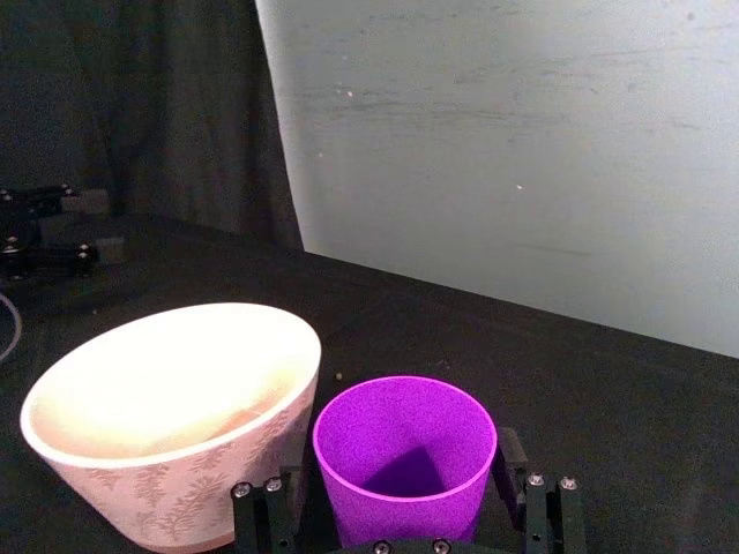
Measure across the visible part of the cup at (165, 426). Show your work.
Real span: about 12.7 cm
Edge pixels: (92, 506), (275, 308)
Span in the image = sqrt((275 - 92)^2 + (506 - 308)^2) = 270 px
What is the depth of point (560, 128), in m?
0.620
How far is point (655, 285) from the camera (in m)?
0.618
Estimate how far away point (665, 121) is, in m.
0.547
